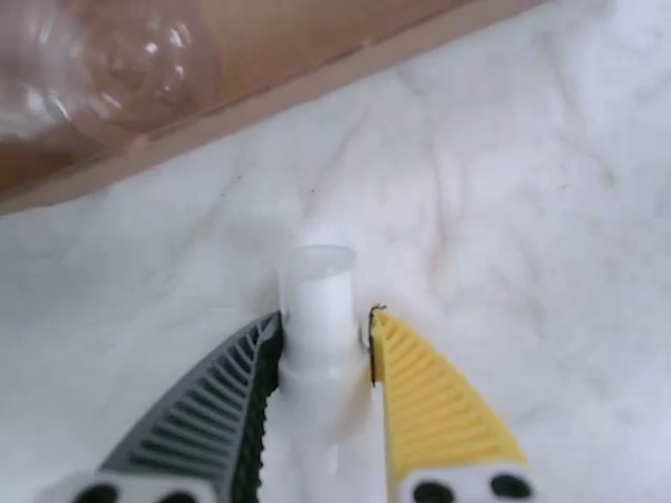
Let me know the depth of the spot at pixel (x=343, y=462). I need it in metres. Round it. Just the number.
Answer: 0.15
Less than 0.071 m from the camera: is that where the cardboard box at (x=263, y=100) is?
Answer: No
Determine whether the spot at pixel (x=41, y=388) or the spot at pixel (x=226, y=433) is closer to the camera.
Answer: spot at pixel (x=226, y=433)
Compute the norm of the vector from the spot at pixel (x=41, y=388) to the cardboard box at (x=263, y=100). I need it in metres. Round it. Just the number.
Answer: 0.11
